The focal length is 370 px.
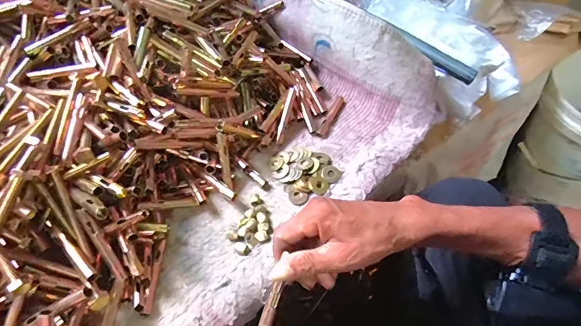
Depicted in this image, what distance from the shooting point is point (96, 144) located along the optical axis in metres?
0.412

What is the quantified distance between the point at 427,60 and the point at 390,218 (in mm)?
328

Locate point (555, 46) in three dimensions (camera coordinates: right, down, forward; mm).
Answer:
(568, -250, 793)

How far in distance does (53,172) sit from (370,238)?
0.322 meters

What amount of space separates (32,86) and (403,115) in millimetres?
491

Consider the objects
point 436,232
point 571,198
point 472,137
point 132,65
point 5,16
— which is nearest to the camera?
point 436,232

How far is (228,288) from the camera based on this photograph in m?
0.394

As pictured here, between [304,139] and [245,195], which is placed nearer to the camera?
[245,195]

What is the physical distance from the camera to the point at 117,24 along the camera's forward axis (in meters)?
0.504

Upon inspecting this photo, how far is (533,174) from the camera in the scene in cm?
96.3

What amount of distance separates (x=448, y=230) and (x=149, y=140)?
0.340 meters

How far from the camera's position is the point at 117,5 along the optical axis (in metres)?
0.526

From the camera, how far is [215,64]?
0.503 m

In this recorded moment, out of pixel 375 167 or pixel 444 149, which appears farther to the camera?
pixel 444 149

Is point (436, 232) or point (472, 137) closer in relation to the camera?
point (436, 232)

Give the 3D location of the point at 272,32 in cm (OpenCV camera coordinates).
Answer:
(-3.0, -21.4, 60.4)

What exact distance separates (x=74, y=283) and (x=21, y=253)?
0.181 ft

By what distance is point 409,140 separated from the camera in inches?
20.60

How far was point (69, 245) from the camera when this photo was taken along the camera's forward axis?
36.6 cm

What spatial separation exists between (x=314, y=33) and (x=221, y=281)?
0.386m

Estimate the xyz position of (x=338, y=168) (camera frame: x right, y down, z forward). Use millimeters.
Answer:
(66, 7, 503)

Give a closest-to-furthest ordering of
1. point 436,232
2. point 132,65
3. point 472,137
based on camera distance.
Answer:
1. point 436,232
2. point 132,65
3. point 472,137

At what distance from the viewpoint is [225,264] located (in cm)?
41.8
